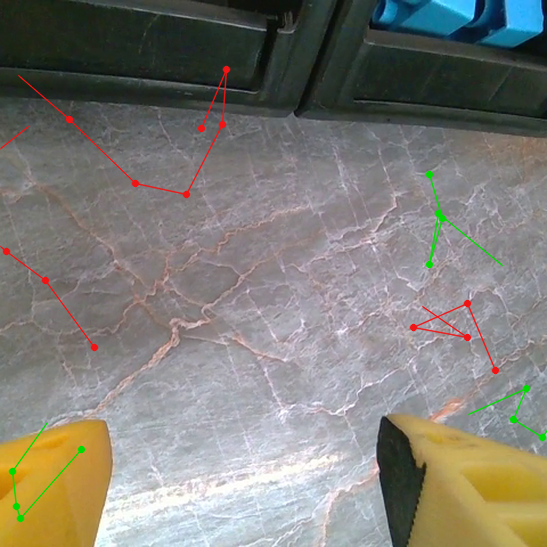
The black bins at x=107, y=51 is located one hundred millimetres from the end effector's fingertips.
